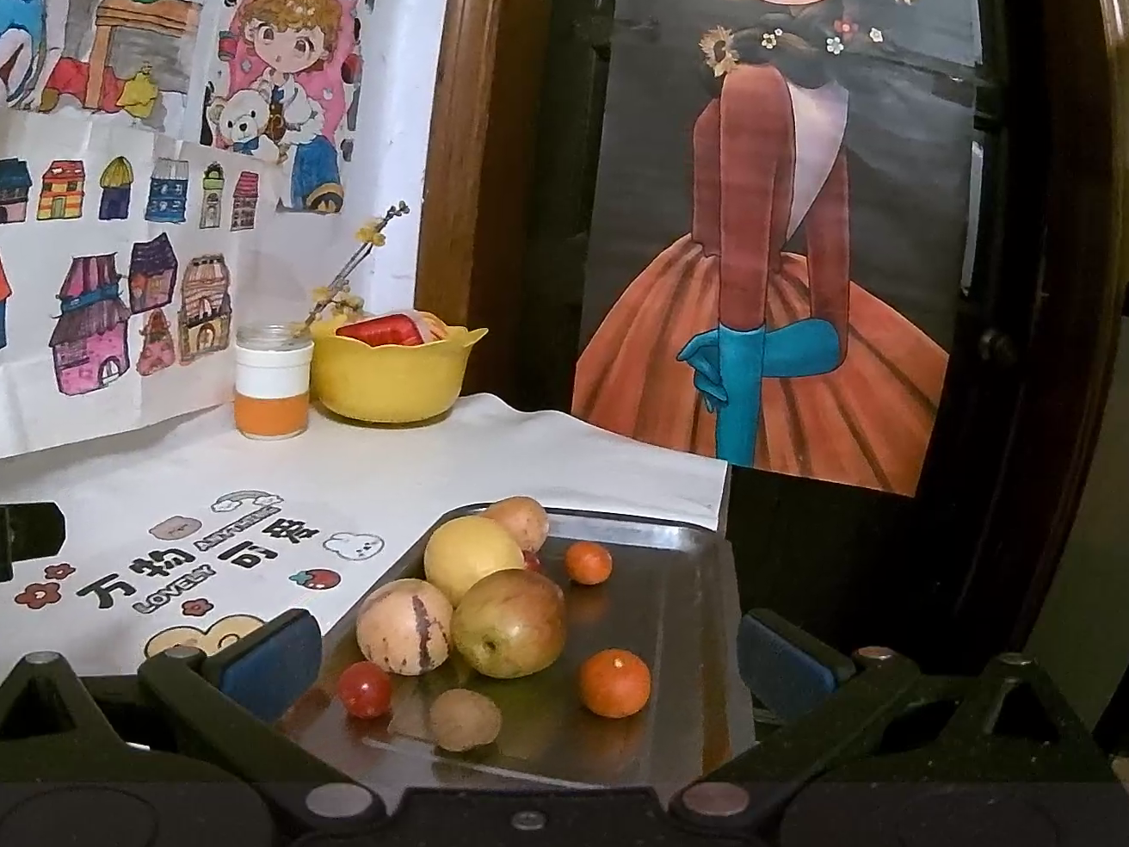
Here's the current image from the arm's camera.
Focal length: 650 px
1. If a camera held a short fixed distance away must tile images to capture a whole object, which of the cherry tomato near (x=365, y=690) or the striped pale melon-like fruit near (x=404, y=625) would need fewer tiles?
The cherry tomato.
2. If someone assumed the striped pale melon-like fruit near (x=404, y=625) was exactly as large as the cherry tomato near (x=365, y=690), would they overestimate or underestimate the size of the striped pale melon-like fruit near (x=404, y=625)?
Underestimate.
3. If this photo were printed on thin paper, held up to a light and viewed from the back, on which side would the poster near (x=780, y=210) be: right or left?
Left.
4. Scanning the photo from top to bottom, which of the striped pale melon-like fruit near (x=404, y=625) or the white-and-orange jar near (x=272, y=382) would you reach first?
The white-and-orange jar.
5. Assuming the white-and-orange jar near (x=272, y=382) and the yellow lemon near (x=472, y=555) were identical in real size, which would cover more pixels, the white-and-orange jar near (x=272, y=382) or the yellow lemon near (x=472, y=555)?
The yellow lemon.
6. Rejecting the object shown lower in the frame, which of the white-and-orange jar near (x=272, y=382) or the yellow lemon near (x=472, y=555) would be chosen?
The white-and-orange jar.
